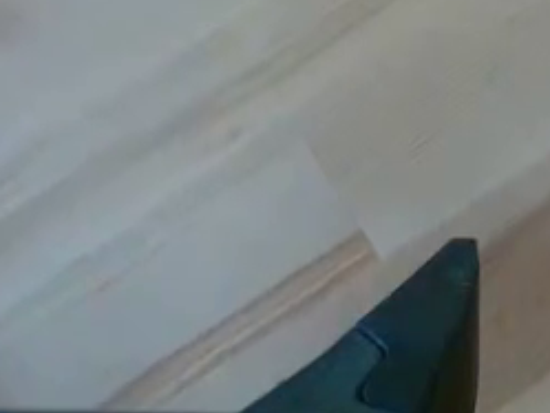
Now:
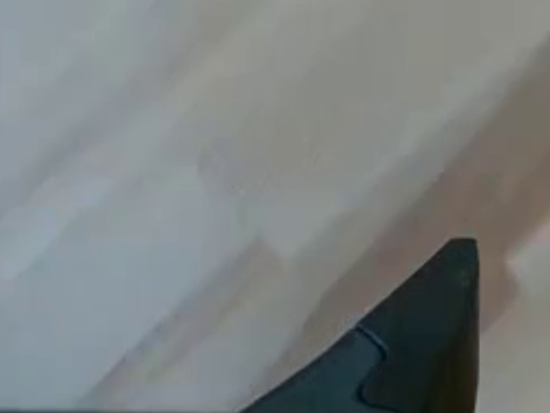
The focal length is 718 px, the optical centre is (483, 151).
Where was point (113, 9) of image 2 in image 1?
out of view
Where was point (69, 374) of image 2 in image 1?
[156, 334]
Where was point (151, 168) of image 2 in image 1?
[266, 148]
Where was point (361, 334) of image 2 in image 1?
on the gripper
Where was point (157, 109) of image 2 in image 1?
[282, 91]
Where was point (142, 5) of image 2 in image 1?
out of view
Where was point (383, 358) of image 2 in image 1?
on the gripper
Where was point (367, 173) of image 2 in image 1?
[474, 185]
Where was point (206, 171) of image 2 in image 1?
[319, 158]
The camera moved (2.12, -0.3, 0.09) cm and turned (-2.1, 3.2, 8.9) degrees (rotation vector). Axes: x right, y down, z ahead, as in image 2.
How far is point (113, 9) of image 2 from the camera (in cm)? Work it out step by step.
Same point in image 1: out of view, so can't triangulate
Depth ≈ 21.3 cm
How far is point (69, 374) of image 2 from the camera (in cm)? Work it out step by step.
Same point in image 1: (156, 334)
Lens distortion: small
With the camera's turn undone = (156, 334) rotated by (2.1, -3.2, -8.9) degrees = (141, 363)
Disparity in x = 141 - 69 = 72 px
Pixels from centre = 141 - 483 = -342 px
Depth = (focal length · move right - pixels from centre · move ahead) / disparity = (718 · 2.12 - (-342) · 0.09) / 72 = (1522.16 - (-30.78)) / 72 = 1552.94 / 72 = 21.6 cm
